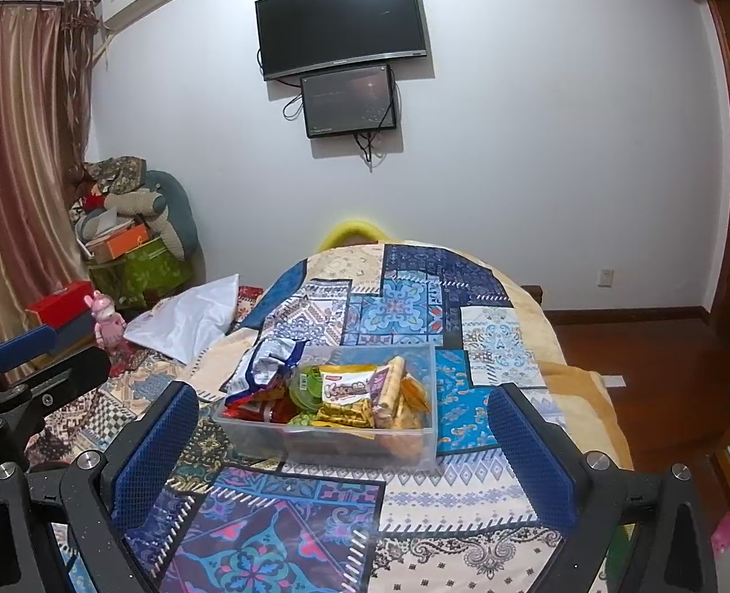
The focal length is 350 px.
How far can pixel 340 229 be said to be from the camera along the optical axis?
1.604 m

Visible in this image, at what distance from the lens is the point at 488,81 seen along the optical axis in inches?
46.98

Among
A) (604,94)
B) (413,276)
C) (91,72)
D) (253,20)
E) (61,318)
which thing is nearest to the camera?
(413,276)

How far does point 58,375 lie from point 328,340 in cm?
58.3

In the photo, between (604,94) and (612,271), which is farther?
(612,271)

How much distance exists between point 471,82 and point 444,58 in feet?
0.507

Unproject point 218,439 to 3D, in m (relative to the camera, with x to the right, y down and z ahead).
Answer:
(-0.199, 0.198, 0.420)

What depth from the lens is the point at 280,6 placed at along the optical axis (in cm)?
110.5

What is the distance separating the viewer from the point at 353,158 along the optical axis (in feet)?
4.811

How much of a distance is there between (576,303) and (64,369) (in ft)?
6.194

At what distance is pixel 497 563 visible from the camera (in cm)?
22.3

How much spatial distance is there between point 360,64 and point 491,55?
22.18 inches

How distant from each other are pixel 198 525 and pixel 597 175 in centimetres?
176.7

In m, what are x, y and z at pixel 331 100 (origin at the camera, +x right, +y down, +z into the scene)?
(-0.127, -0.817, 1.283)

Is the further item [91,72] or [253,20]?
[91,72]

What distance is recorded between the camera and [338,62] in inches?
47.51

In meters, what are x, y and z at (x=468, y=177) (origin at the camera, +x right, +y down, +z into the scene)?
(0.458, -0.514, 1.406)

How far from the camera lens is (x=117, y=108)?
1.505 meters

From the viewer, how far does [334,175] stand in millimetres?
1513

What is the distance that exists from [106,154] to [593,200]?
2.791 metres

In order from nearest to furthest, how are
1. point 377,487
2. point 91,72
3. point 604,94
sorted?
point 377,487, point 604,94, point 91,72

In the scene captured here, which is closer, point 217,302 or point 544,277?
point 217,302

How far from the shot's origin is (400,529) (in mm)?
282
